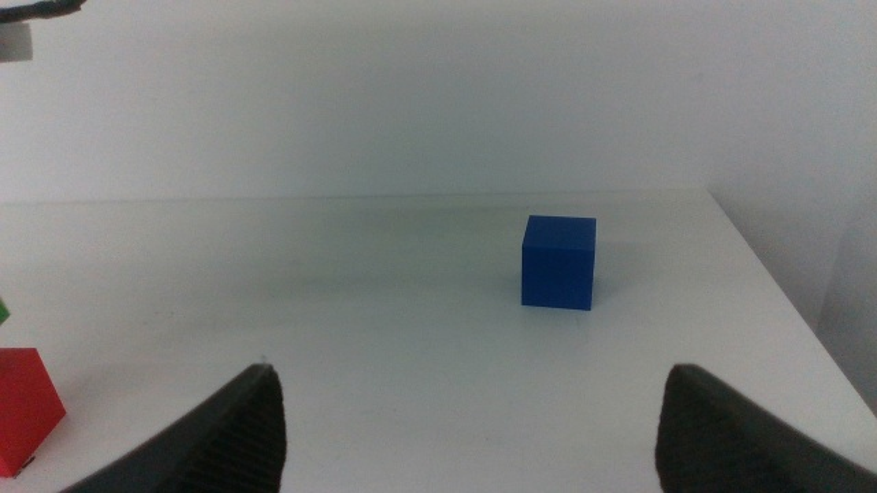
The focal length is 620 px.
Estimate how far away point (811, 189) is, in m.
0.622
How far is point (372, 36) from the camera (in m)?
0.584
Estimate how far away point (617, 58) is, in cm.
57.8
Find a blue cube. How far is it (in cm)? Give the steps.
Pixel: (559, 263)
Endpoints: (555, 307), (560, 217)
Apparent span = √((560 - 555)² + (307 - 217)²) = 90 px
Physical span ≈ 6.8 cm
Depth = focal length × physical span / apparent span = 620 × 6.8 / 90 = 46.8 cm
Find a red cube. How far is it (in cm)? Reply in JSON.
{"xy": [25, 407], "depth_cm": 33.8}
